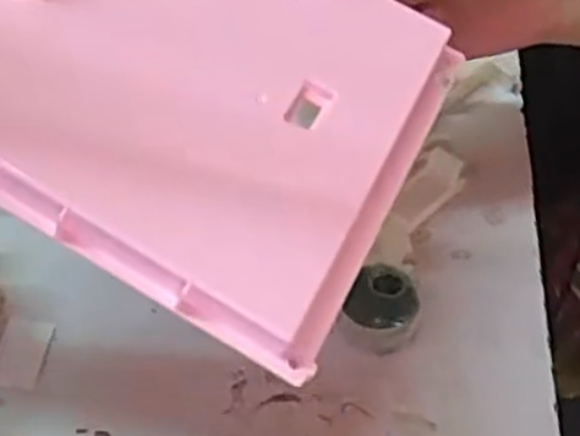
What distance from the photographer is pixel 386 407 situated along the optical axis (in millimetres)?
338

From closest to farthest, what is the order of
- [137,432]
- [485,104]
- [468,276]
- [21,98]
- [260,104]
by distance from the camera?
[21,98]
[260,104]
[137,432]
[468,276]
[485,104]

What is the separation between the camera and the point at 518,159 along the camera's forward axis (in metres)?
0.41

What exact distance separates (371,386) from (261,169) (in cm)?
14.2

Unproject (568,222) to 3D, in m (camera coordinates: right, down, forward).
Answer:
(0.298, 0.004, 0.964)

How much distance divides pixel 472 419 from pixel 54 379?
16.1 centimetres

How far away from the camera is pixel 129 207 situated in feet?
0.69

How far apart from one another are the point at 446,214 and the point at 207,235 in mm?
196

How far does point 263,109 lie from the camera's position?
0.24m

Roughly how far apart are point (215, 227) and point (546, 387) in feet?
0.60

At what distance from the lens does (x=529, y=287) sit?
368 mm

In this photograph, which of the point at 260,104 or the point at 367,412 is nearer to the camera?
the point at 260,104

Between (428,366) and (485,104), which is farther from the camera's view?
(485,104)

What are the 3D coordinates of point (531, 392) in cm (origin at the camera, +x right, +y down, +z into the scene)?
(9.1, 6.6, 34.3)

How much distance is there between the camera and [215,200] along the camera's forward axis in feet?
0.72

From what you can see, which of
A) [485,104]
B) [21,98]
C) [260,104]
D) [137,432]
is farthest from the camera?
[485,104]

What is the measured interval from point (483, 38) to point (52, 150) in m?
0.17

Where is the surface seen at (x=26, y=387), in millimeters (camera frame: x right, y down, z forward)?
(-104, 67, 344)

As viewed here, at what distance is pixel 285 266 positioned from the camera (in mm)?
214

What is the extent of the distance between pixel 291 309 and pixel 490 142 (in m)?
0.23

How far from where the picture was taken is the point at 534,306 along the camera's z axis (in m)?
0.36

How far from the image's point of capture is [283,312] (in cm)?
20.9

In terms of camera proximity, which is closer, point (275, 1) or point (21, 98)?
point (21, 98)
